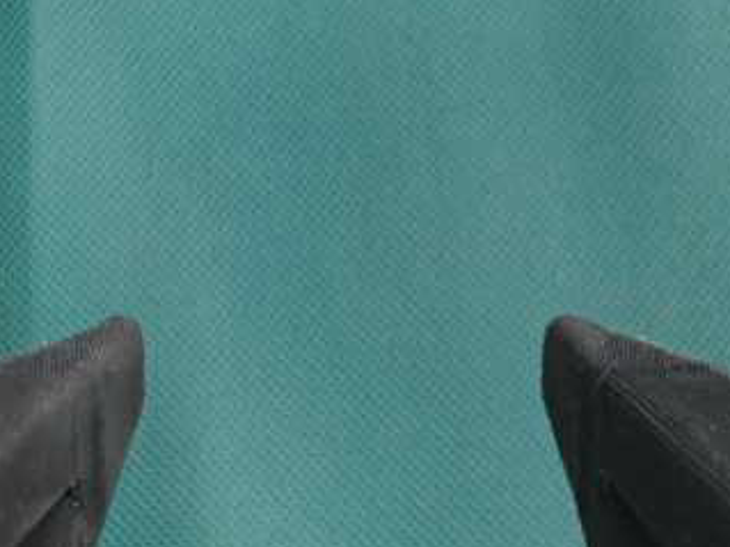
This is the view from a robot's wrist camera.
| pixel (456,111) distance to camera (centimetres) | 24.4 |
| pixel (246,5) range from camera (centimetres) | 24.8 |
| pixel (85,319) distance to camera (centimetres) | 23.7 |
| range to pixel (305,511) (centimetres) | 23.0 |
| pixel (305,511) distance from pixel (502,181) (centimetres) | 6.3 |
| viewer distance to pixel (612,46) (centimetres) | 24.6 |
| farther from viewpoint pixel (502,181) vs pixel (591,440) | pixel (502,181) |
